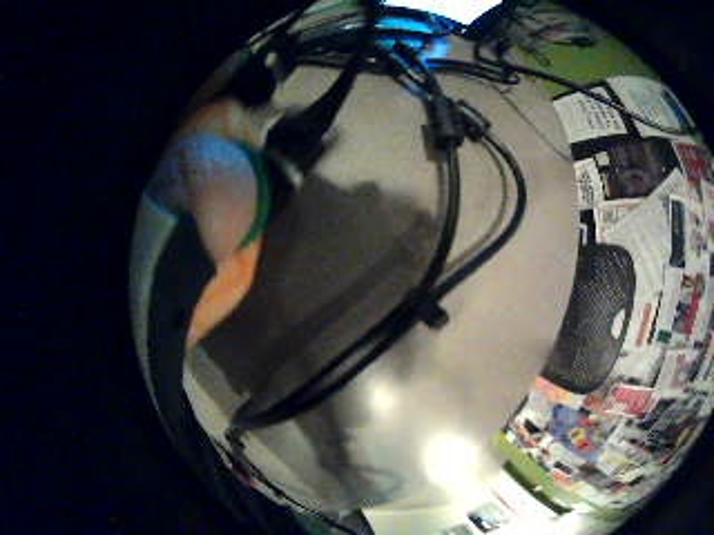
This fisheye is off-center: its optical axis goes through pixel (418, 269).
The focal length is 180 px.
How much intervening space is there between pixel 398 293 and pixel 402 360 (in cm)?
3.3

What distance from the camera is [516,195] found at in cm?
10.4

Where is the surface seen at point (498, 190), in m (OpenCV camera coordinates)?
(0.049, -0.049, 0.099)

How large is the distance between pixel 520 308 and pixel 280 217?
0.448 feet

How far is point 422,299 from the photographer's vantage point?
0.07m

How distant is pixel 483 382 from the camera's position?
94 millimetres

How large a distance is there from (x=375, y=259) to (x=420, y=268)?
0.064ft

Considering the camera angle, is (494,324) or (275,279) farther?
(494,324)

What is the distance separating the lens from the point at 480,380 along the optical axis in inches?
3.68

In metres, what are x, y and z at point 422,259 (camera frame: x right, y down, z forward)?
(0.002, -0.004, 0.080)

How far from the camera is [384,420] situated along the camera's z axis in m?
0.07

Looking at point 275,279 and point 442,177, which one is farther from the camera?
point 442,177

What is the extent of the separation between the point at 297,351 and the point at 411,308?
5.3 centimetres

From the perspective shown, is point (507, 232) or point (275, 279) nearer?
point (275, 279)

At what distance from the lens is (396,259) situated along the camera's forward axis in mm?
76

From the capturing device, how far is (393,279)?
7.6 cm

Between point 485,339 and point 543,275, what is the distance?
0.06 m

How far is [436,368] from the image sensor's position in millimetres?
85

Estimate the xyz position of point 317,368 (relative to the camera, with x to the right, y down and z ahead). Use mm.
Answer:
(-44, 43, 64)

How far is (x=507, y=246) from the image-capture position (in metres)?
0.10

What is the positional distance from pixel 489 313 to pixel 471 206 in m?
0.06
